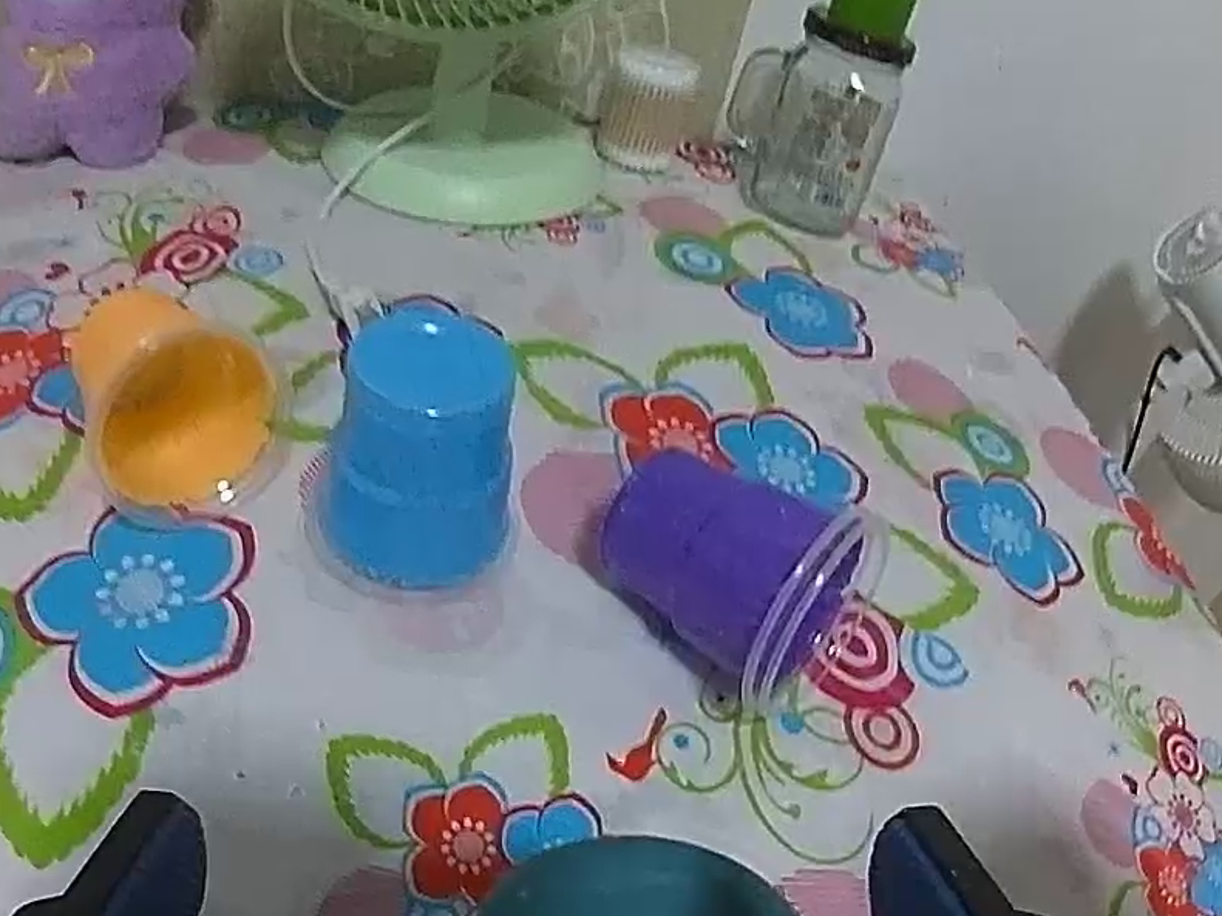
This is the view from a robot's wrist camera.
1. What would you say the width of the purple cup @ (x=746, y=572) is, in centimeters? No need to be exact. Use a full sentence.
The estimated width of the purple cup @ (x=746, y=572) is 6 cm.
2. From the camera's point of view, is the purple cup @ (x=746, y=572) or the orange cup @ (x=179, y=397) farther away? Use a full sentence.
Checking the orange cup @ (x=179, y=397) against the purple cup @ (x=746, y=572), the farther from the camera turns out to be the orange cup.
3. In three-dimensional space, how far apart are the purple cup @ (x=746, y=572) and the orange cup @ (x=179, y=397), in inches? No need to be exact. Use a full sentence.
The vector from the purple cup @ (x=746, y=572) to the orange cup @ (x=179, y=397) has a length of 9 in.
